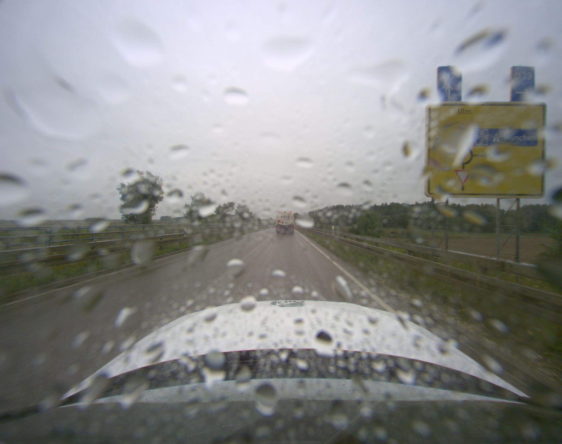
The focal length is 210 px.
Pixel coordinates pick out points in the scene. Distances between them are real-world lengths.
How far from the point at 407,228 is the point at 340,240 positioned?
296 inches

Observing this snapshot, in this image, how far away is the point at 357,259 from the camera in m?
7.74

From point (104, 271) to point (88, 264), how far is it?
102 centimetres

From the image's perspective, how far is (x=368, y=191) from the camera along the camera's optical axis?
6028 millimetres

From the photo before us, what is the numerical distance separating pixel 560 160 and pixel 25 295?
42.1 ft

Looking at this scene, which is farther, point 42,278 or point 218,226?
point 218,226

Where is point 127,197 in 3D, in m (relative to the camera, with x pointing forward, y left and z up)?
(18.70, 14.00, 2.03)

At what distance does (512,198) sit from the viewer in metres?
5.43

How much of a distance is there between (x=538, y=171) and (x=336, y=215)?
8585mm

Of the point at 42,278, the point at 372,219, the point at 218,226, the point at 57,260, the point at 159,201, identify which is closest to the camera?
the point at 42,278

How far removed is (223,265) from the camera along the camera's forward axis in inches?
300

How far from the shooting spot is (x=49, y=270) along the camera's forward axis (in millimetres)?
5594

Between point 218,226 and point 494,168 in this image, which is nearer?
point 494,168

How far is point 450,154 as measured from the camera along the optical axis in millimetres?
5348

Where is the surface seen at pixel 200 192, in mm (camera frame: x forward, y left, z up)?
(30898, 12368, 4037)

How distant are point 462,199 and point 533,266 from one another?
3661 mm

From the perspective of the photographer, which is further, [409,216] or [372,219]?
[372,219]

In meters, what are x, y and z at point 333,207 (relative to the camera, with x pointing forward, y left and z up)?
(13.31, -3.07, 0.81)

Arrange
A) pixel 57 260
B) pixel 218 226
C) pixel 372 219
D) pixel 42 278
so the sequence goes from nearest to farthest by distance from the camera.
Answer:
pixel 42 278 → pixel 57 260 → pixel 372 219 → pixel 218 226

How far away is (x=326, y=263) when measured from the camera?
24.9 feet

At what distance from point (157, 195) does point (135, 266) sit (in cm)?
1446

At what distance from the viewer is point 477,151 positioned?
210 inches

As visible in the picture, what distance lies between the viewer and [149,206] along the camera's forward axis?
19.2m
